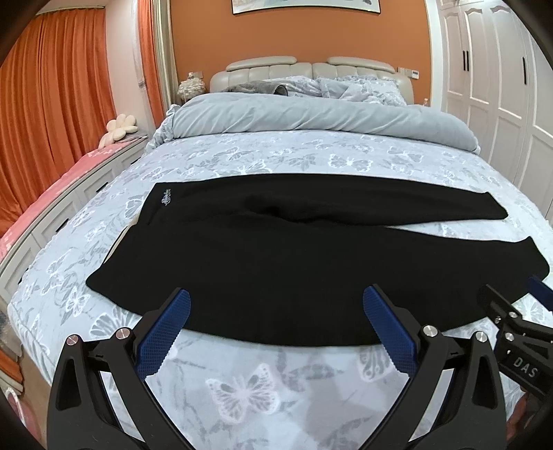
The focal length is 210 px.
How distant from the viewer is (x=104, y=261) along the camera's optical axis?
309mm

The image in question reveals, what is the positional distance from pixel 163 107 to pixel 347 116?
1.731 metres

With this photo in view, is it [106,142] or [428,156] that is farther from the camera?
[106,142]

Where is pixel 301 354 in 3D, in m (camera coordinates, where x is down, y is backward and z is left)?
(0.133, -0.189, -0.027)

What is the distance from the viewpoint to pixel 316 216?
1.119ft

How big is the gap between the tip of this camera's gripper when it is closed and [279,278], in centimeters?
13.2

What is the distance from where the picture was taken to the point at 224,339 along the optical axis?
209mm

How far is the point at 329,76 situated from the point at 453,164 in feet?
4.428

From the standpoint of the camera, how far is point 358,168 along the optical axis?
0.527 m

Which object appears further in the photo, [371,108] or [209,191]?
[371,108]

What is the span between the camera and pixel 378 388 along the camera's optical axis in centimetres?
14.4

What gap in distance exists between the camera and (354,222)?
33.2 centimetres

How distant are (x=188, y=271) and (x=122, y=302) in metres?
0.119

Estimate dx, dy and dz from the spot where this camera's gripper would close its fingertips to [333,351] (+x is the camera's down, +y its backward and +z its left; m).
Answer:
(0.096, -0.057, -0.061)

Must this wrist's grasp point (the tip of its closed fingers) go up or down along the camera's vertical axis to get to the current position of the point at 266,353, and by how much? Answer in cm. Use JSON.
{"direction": "down", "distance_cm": 9.9}

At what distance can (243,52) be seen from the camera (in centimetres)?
155.8

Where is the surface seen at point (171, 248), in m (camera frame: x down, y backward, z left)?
(0.038, -0.314, 0.167)

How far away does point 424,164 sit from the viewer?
55.2 cm

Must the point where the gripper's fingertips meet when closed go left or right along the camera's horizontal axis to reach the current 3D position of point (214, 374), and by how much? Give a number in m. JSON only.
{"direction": "left", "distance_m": 0.062}

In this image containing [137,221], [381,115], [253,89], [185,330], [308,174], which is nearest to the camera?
[185,330]

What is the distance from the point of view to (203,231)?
34.1cm

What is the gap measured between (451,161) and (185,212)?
3.011 ft

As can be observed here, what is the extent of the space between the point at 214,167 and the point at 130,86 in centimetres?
196.9

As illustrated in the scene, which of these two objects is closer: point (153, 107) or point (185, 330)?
point (185, 330)

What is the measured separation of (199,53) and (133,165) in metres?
1.746

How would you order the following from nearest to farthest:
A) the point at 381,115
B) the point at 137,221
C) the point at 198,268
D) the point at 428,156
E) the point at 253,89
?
the point at 198,268 < the point at 137,221 < the point at 428,156 < the point at 381,115 < the point at 253,89

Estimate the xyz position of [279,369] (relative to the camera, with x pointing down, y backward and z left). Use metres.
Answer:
(0.144, -0.177, -0.005)
